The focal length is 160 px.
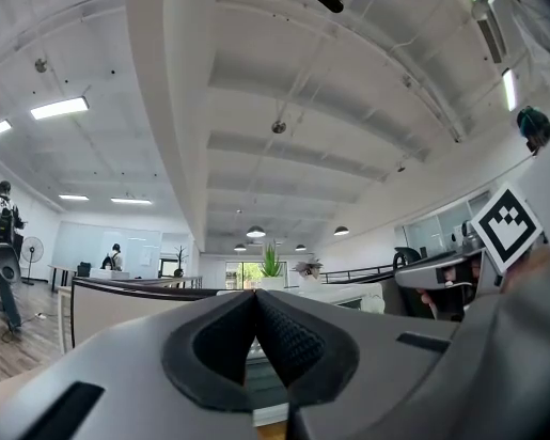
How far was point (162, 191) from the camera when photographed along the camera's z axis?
403.7 centimetres

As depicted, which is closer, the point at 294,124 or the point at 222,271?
the point at 294,124

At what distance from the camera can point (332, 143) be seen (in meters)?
3.411

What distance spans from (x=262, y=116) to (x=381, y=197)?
465.4 cm

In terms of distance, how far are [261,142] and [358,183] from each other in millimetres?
3526

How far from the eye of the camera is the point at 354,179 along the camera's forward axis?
481.4 centimetres

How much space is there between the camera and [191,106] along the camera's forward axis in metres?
1.322

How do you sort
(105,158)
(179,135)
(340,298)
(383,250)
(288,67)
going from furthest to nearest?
(383,250)
(105,158)
(288,67)
(179,135)
(340,298)

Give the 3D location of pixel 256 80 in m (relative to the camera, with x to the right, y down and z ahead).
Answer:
(-0.209, -2.076, 1.923)

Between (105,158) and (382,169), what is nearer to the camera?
(105,158)

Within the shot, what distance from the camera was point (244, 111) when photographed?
2.461 meters

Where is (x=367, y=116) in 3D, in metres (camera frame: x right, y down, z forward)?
(1.821, -1.914, 2.581)

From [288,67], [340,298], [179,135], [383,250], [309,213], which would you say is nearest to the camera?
[340,298]

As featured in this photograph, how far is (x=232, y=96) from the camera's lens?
212.6cm

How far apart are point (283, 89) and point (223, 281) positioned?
5.554 meters

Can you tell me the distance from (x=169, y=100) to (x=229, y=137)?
7.966 feet

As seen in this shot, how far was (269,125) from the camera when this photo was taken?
2.832 m

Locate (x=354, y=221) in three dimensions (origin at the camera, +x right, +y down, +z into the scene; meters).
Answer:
(2.925, 0.075, 5.784)

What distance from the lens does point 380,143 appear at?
3413 millimetres

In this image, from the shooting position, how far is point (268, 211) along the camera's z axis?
19.593 feet

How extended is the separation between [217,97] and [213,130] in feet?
2.514

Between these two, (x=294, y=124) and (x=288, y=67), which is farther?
(x=294, y=124)

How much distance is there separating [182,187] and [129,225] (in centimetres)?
359.9
